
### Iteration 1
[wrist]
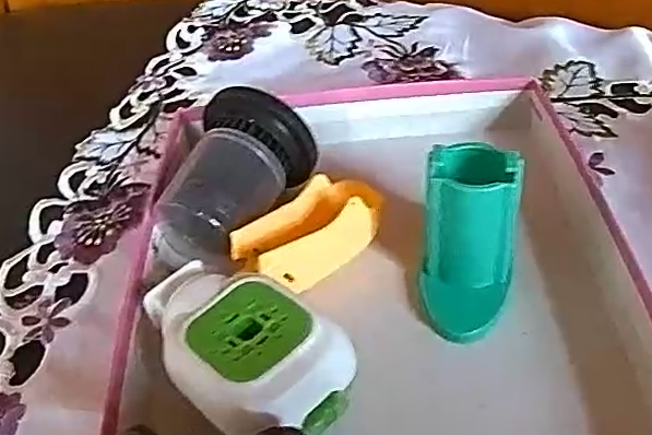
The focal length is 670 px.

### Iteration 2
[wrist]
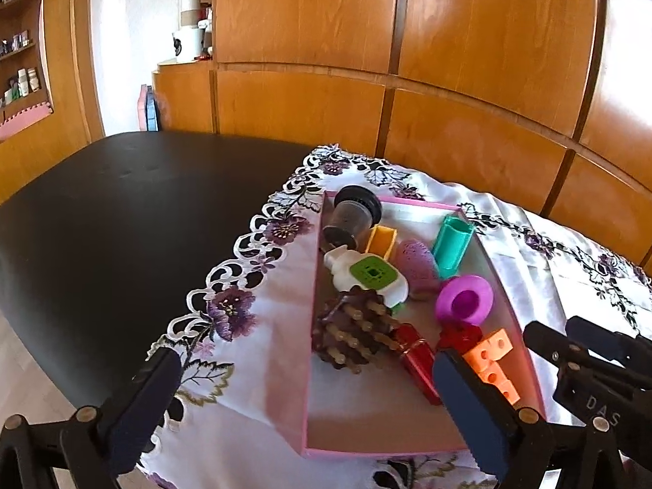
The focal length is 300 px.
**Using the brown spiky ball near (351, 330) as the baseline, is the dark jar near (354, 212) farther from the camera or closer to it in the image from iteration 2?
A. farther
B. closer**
A. farther

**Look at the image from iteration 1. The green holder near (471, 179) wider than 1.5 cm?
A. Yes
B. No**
A. Yes

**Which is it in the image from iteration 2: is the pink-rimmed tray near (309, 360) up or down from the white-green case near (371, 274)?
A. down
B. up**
A. down

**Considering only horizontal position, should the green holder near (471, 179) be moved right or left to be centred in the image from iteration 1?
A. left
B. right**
A. left

